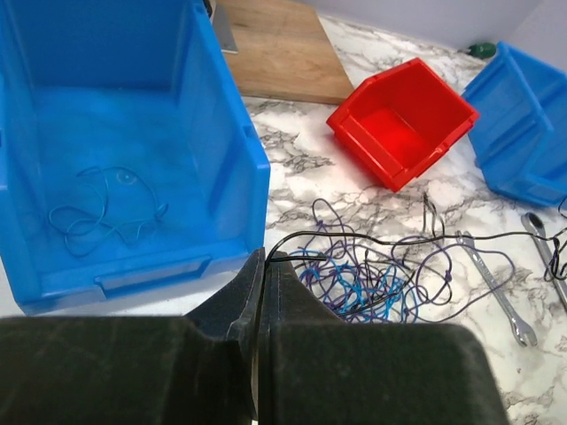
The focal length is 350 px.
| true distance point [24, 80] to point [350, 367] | 347 mm |
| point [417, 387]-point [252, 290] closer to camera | point [417, 387] |
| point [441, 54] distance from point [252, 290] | 792 mm |
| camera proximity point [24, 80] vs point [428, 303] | point [24, 80] |
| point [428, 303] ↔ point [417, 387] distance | 371 mm |
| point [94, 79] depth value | 332 mm |
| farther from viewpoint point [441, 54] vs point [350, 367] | point [441, 54] |
